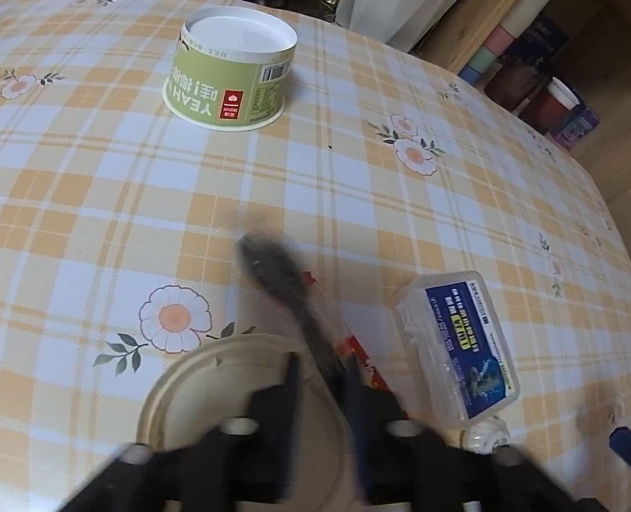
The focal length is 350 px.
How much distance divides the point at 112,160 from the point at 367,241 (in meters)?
0.15

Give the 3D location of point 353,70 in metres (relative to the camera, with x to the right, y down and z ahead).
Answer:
(0.035, -0.178, 0.295)

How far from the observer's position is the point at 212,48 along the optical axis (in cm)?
15.7

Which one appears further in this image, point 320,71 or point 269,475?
point 320,71

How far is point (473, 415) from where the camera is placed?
0.13 metres

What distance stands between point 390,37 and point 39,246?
17.91 inches

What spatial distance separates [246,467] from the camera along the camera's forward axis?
0.06m

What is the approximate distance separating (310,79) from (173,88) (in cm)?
11.9

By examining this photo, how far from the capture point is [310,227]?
0.605ft

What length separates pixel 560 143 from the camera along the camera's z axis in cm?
57.4

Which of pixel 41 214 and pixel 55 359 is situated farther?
pixel 41 214

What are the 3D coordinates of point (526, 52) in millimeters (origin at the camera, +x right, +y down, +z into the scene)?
(471, -467, 569)

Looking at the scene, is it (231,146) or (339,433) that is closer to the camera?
(339,433)

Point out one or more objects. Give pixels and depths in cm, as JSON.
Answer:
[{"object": "round cream lid", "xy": [211, 394], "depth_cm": 12.6}, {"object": "dark spoon", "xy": [278, 276], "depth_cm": 15.0}, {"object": "upturned green paper cup", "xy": [234, 70], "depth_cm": 16.7}, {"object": "blue label", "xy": [463, 344], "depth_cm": 15.0}]

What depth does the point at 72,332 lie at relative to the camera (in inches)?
4.53

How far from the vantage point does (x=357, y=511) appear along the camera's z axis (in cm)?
12.0

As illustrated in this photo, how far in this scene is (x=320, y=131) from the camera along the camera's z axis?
0.747ft

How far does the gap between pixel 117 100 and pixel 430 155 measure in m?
0.24
